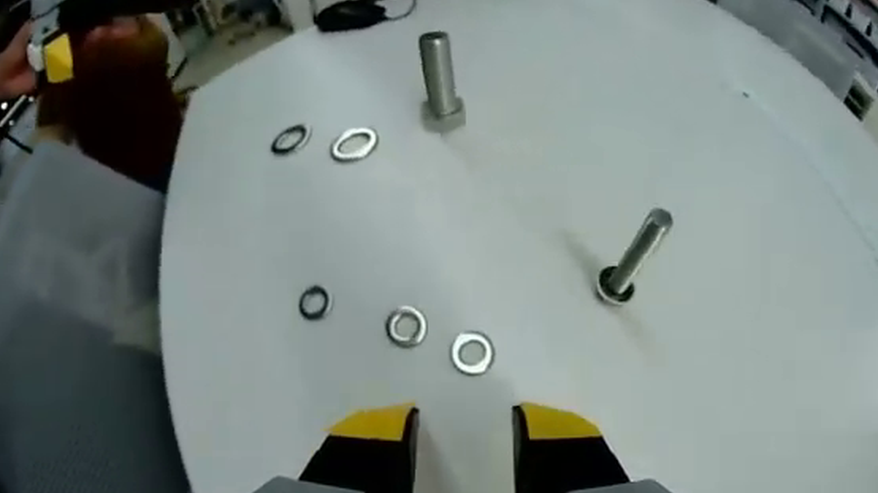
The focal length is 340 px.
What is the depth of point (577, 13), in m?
0.34
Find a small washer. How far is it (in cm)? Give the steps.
Location: (466, 340)
Edges: (452, 353), (493, 353)
Apparent size = 493 - 452 = 41 px
Actual size ≈ 1.8 cm
Depth = focal length · actual size / apparent size = 340 · 1.8 / 41 = 14.9 cm
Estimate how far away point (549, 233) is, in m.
0.17
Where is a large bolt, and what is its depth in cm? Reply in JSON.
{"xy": [615, 286], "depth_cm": 14.1}
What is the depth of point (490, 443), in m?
0.12
